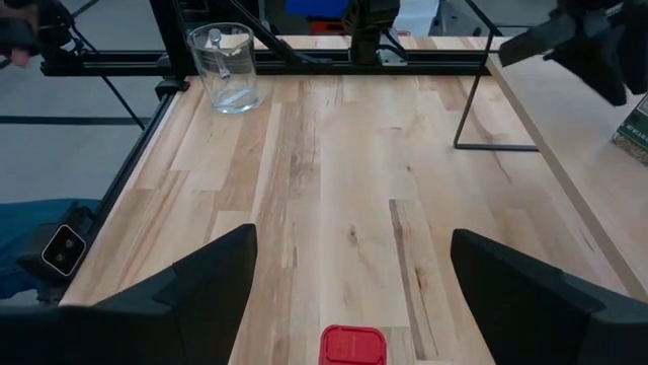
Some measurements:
camera depth of the lid at (351, 345)	24 centimeters
